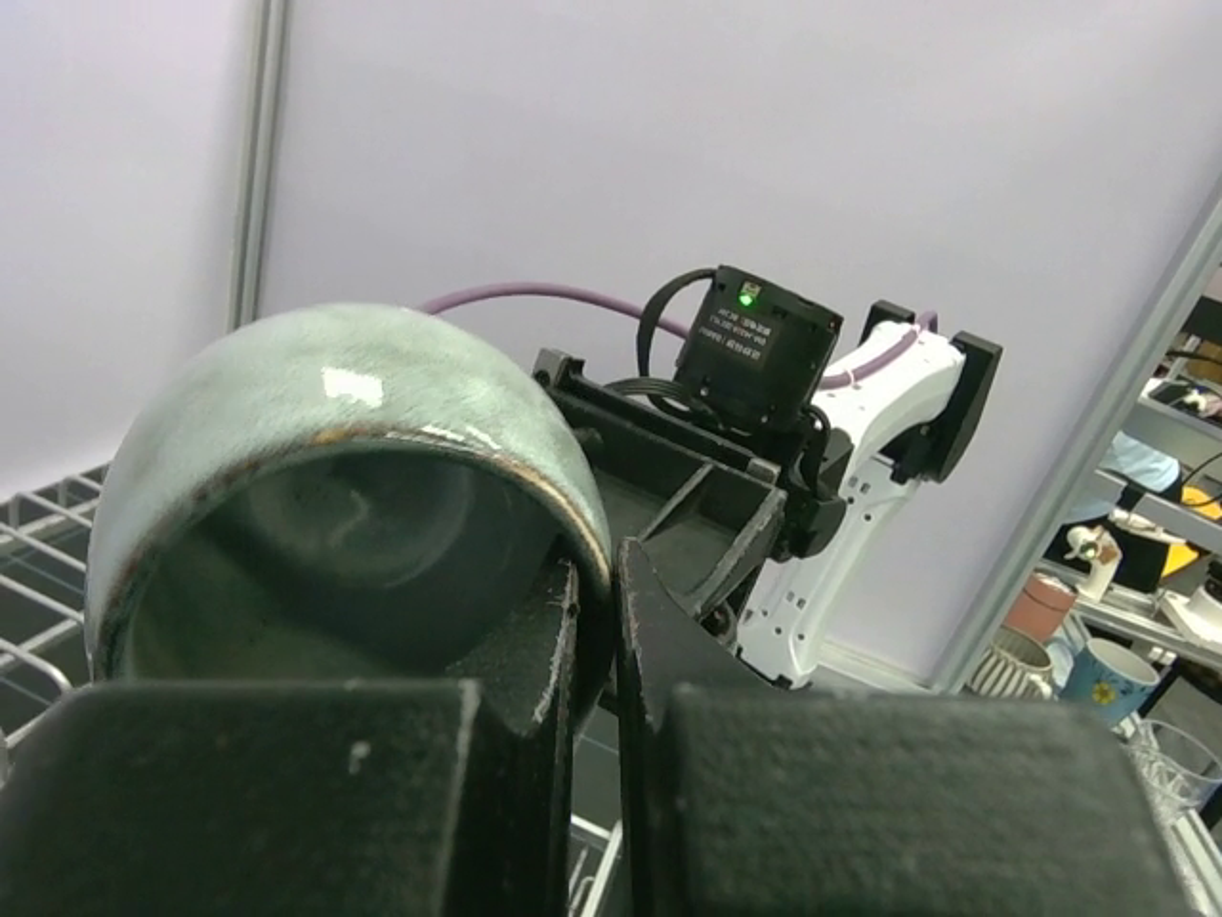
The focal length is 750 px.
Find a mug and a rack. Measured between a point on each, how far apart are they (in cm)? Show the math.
Mug: pixel (1110, 679), depth ≈ 89.7 cm
Rack: pixel (44, 524), depth ≈ 72.9 cm
Offset across the image ≈ 117.9 cm
Depth offset = 89.7 - 72.9 = 16.8 cm
Distance = sqrt(offset across the image^2 + depth offset^2) = sqrt(117.9^2 + 16.8^2) = 119.1 cm
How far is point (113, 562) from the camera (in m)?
0.106
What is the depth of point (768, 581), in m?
0.612
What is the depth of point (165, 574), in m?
0.126
